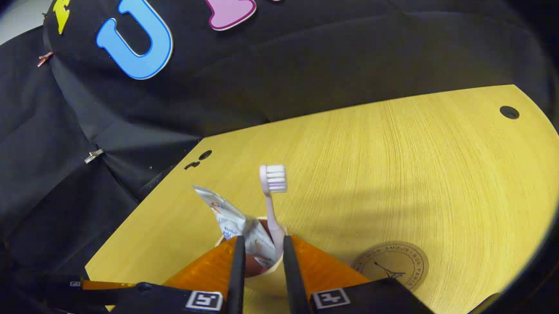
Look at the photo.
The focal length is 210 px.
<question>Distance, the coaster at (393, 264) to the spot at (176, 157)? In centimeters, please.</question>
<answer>85.3</answer>
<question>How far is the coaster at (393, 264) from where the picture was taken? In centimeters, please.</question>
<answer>17.0</answer>
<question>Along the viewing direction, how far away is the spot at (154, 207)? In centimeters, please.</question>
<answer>48.4</answer>
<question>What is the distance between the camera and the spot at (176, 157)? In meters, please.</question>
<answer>0.799</answer>
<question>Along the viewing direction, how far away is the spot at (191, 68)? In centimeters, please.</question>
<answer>48.2</answer>
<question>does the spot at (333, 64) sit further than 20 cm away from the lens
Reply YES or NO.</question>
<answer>YES.</answer>
